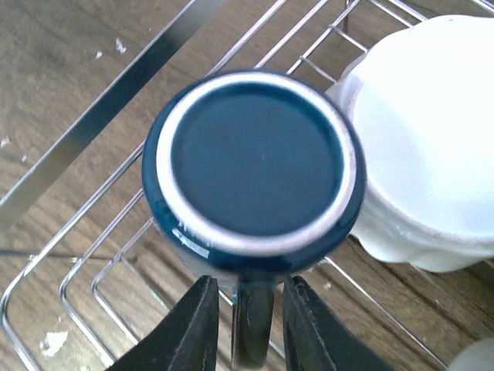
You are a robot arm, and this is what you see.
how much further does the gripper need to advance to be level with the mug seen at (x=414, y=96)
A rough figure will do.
Approximately 8 centimeters

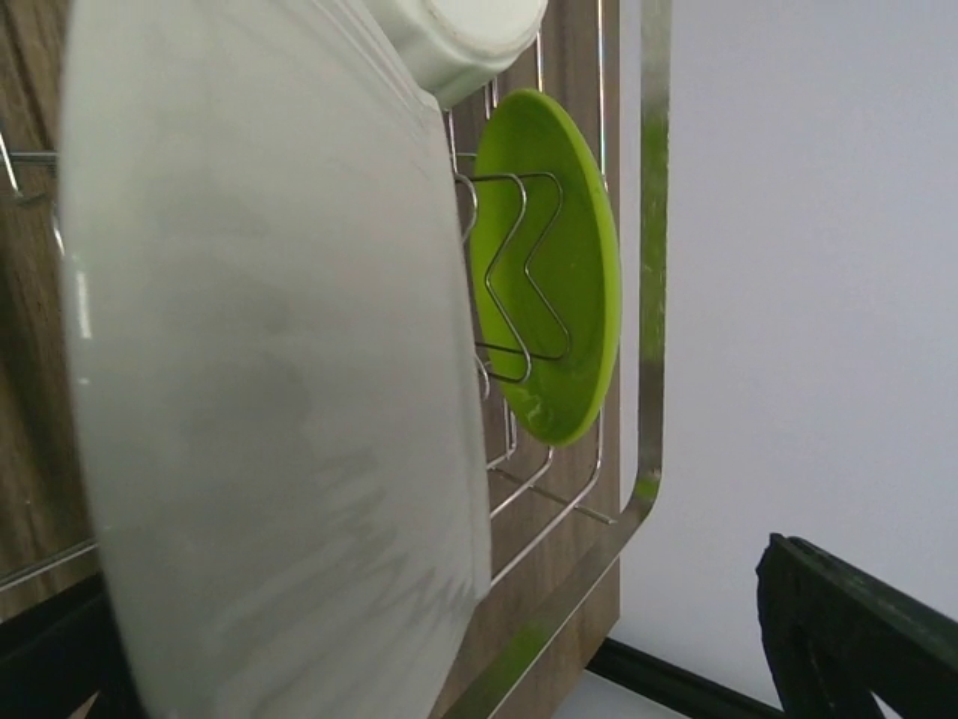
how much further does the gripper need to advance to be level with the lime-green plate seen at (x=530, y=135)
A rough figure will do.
Approximately 18 centimeters

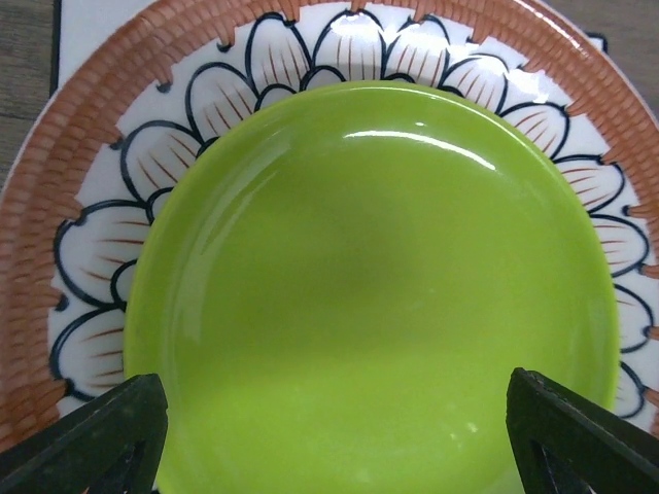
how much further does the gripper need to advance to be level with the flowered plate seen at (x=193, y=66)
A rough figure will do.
Approximately 5 centimeters

